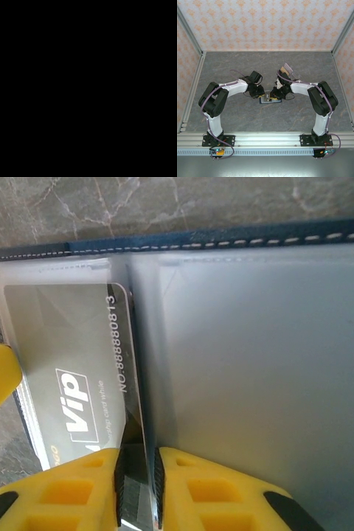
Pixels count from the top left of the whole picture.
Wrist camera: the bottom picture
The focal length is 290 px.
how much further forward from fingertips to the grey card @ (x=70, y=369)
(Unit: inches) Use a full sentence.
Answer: The fingertips would come level with the grey card @ (x=70, y=369) after a forward move of 0.6in.
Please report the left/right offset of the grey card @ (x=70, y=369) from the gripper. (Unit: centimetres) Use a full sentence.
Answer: To line the gripper up with the grey card @ (x=70, y=369), it needs to move 2.3cm left.
